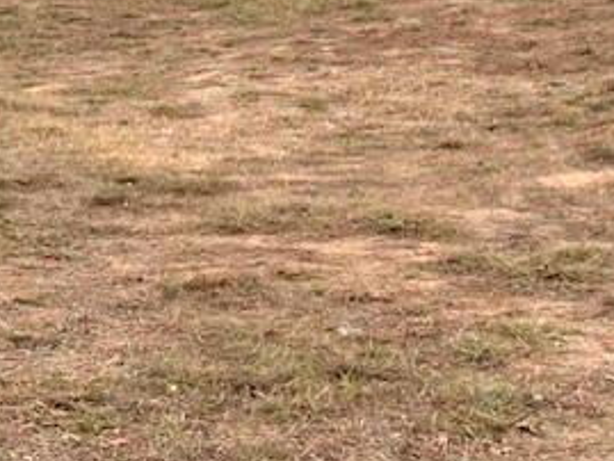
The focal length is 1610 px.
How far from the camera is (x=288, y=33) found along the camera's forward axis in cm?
1248

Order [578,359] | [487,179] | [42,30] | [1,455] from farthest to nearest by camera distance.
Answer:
1. [42,30]
2. [487,179]
3. [578,359]
4. [1,455]

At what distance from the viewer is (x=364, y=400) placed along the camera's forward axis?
14.3ft

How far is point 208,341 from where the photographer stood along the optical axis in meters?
4.90

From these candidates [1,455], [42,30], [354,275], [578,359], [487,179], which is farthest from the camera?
[42,30]

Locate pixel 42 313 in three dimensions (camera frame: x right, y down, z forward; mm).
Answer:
(-850, 266, 5222)

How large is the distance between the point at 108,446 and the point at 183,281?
1.61 meters

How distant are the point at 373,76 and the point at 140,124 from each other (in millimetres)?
1956

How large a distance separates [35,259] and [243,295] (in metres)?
0.97

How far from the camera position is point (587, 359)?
15.6 ft

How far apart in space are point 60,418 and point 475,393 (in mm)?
1111

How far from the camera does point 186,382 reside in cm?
450

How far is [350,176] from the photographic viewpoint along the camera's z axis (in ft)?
25.2

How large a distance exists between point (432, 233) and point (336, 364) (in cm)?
187

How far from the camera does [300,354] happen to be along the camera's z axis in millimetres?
4734

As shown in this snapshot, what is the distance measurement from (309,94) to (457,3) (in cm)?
346

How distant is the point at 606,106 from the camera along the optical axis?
9082 millimetres

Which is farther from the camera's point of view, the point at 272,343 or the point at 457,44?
the point at 457,44

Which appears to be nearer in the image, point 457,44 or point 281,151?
point 281,151

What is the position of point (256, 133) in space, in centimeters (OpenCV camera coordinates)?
(-28, -54, 889)

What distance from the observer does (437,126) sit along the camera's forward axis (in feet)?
29.0

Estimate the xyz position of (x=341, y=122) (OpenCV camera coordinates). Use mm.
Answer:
(195, -618, 9149)
